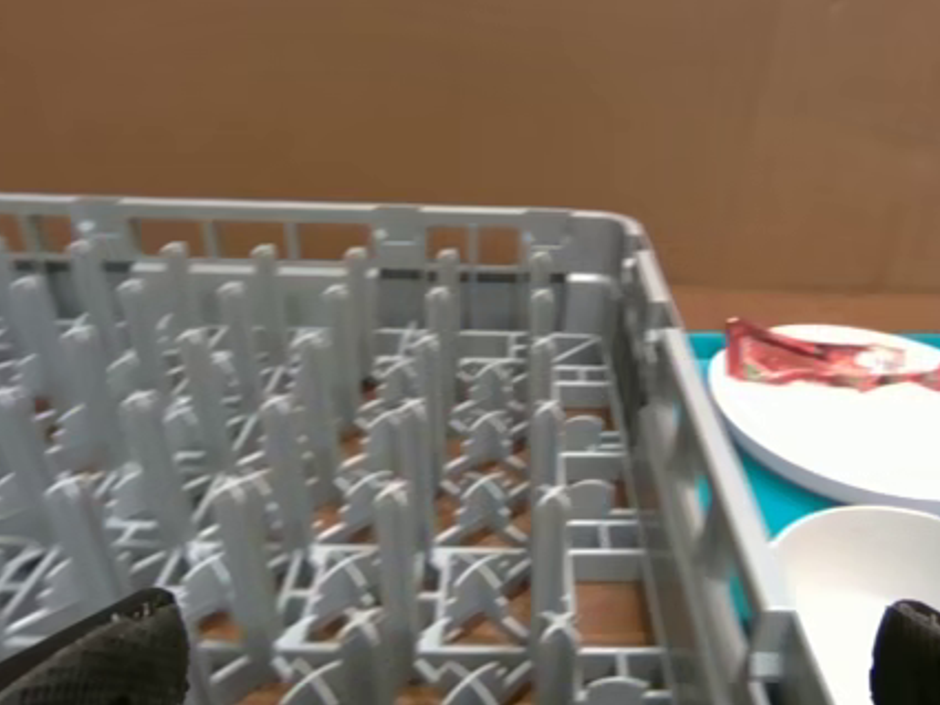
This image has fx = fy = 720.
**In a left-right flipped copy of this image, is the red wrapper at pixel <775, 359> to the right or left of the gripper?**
Left.

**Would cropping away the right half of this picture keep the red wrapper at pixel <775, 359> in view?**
No.

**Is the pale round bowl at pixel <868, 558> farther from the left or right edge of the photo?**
Left.

